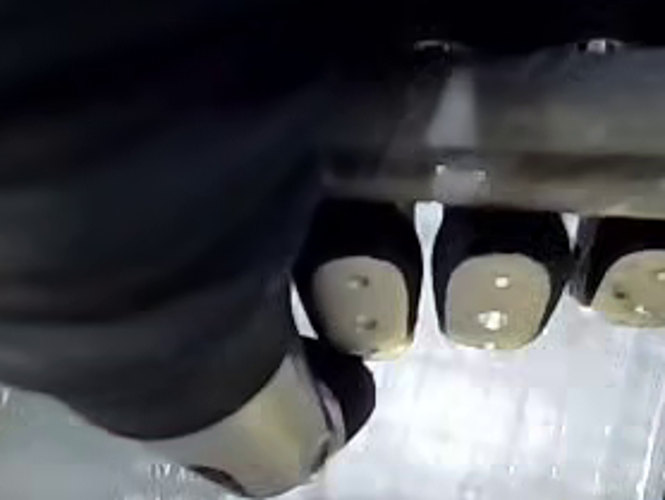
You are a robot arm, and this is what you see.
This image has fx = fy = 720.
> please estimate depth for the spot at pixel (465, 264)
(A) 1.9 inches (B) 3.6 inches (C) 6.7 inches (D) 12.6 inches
B
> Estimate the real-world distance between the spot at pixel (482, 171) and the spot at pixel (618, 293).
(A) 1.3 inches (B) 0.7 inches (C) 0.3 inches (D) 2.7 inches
A
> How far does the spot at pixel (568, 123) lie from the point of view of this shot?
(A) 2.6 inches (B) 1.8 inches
A
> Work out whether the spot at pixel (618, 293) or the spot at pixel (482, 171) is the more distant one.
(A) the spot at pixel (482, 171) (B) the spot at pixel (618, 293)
B
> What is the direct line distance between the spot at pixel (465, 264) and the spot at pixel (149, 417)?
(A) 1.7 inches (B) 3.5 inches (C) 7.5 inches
A
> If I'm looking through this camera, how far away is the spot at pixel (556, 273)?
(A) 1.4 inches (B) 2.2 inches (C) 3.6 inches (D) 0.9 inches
C
